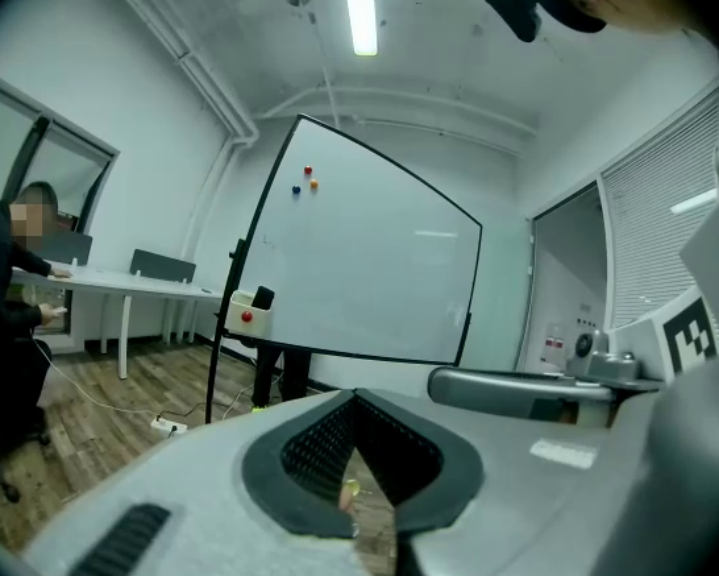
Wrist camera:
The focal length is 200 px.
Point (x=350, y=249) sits 30.0 in from the camera.
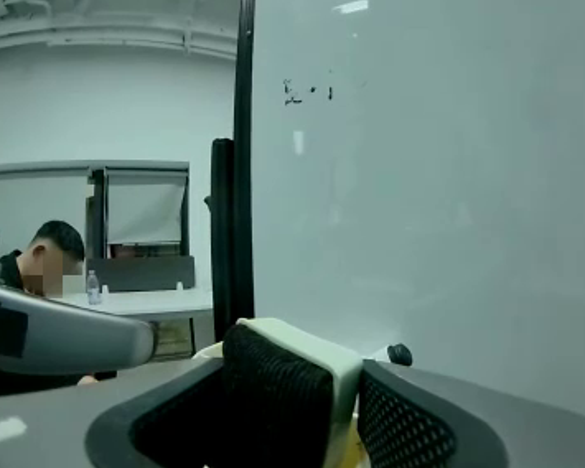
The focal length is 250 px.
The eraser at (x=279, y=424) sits 3.2 in from the camera.
